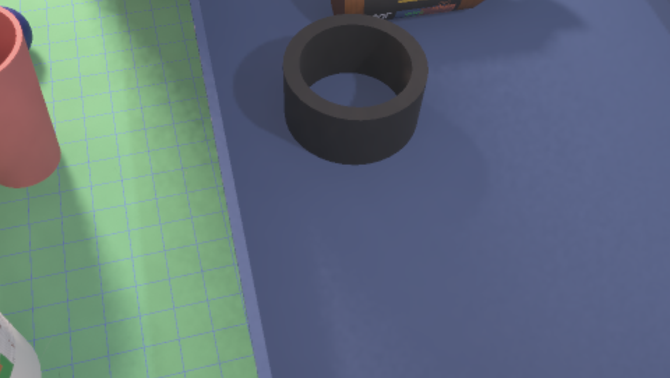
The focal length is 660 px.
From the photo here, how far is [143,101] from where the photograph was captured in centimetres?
48.9

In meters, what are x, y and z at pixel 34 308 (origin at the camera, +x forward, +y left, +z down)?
(0.394, 0.181, 0.072)

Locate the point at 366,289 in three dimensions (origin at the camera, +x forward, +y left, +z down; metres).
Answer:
(0.408, -0.019, 0.062)

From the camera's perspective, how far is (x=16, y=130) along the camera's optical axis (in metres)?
0.395

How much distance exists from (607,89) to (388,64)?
0.561 ft

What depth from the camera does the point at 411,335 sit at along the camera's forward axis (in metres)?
0.393

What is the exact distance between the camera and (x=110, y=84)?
0.497m

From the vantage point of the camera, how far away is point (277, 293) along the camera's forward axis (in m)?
0.404

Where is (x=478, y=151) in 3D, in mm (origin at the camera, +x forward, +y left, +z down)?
(473, -101, -26)

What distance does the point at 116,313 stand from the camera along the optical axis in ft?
1.297

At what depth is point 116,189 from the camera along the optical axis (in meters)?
0.445

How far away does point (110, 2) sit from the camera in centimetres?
54.6

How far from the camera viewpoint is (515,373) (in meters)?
0.383
